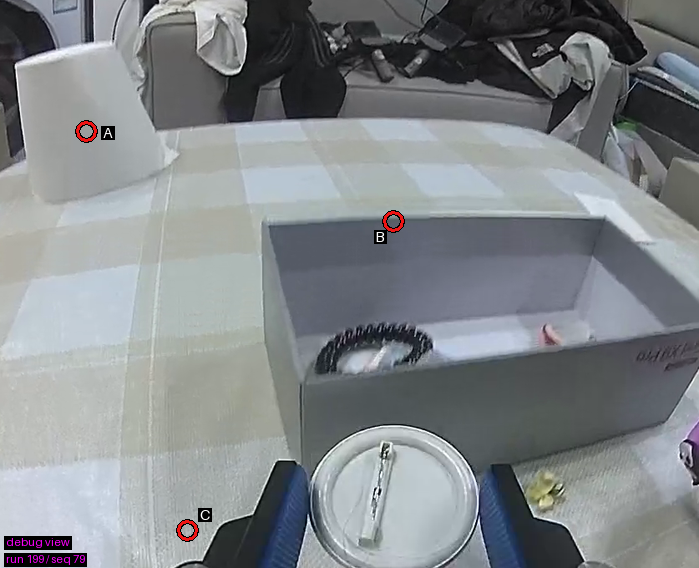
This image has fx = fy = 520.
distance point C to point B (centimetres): 15.2
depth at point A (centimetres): 36.1
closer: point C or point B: point C
